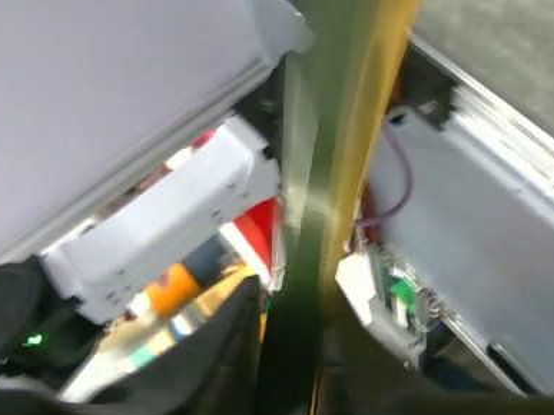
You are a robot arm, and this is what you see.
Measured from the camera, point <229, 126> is 18.5 in away.
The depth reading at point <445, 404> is 1.3 in.
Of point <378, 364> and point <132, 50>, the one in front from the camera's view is point <378, 364>.
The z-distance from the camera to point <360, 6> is 3.6 in.
